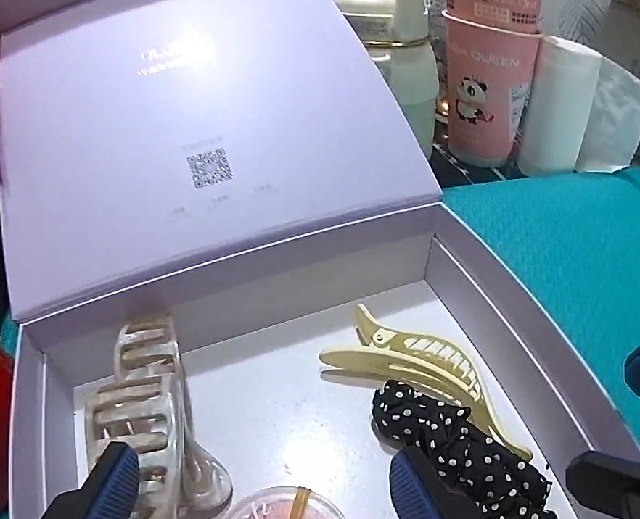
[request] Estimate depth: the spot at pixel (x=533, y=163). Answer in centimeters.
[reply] It's about 37.4 cm away.
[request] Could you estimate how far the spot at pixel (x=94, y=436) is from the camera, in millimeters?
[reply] Maybe 130 mm.
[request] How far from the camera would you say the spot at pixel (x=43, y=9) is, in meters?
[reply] Close to 0.232 m.
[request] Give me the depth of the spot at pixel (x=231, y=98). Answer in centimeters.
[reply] The camera is 22.5 cm from the spot at pixel (x=231, y=98).
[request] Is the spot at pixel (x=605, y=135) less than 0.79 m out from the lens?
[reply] Yes
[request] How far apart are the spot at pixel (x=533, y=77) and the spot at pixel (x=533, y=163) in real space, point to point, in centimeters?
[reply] 8.0 cm
